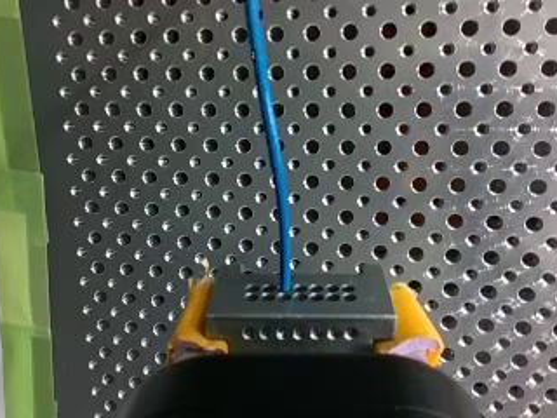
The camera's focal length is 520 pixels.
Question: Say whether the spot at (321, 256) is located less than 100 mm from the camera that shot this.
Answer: No

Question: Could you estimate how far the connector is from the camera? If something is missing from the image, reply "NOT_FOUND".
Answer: 112 mm

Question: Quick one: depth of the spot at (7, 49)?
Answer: 325 mm

